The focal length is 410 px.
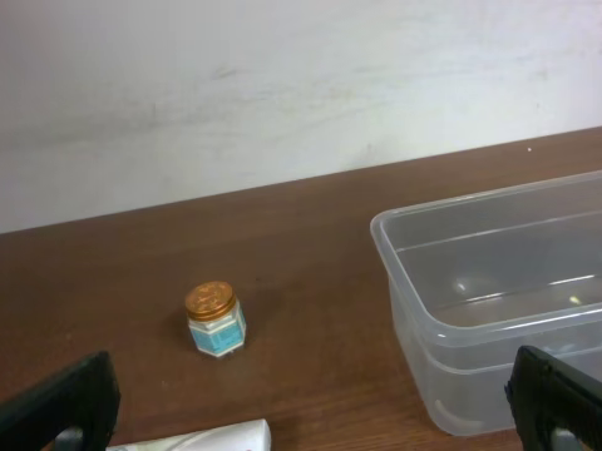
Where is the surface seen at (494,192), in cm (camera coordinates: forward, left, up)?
(30.0, -14.6, 2.5)

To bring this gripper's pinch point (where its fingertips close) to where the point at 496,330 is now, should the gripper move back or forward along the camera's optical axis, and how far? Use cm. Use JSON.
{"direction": "forward", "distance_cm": 9.4}

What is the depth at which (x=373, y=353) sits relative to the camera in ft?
1.03

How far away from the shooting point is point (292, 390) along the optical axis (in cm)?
29.6

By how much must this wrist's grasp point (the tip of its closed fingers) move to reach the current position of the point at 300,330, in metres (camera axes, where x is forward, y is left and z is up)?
(0.252, 0.003, -0.055)

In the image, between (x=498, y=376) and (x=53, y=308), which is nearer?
(x=498, y=376)

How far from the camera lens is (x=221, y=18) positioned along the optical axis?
51.6 centimetres

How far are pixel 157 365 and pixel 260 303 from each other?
0.10 m

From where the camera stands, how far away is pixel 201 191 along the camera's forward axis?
0.62 meters

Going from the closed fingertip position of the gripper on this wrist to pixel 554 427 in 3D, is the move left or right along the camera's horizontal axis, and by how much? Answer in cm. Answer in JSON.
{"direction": "right", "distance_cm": 4.7}

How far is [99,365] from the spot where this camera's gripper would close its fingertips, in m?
0.05

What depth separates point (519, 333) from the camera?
0.19 metres

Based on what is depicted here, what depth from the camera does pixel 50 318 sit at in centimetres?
42.0

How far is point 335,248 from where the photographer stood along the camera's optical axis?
445mm

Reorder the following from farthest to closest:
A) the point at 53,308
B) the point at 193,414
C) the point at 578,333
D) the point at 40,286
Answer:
the point at 40,286
the point at 53,308
the point at 193,414
the point at 578,333

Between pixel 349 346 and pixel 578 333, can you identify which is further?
pixel 349 346

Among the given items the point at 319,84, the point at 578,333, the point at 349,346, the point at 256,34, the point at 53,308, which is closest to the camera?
the point at 578,333

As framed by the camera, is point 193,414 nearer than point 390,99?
Yes

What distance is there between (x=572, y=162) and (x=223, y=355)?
20.09 inches

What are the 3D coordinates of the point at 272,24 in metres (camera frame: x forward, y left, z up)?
(0.524, 0.036, 0.259)

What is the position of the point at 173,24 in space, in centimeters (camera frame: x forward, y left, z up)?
(51.4, 15.9, 25.2)

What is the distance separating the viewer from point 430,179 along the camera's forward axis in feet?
1.82

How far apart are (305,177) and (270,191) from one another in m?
0.06

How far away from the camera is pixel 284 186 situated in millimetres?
609

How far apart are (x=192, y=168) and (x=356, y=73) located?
0.889ft

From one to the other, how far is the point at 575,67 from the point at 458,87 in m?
0.18

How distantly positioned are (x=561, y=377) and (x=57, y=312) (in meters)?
0.47
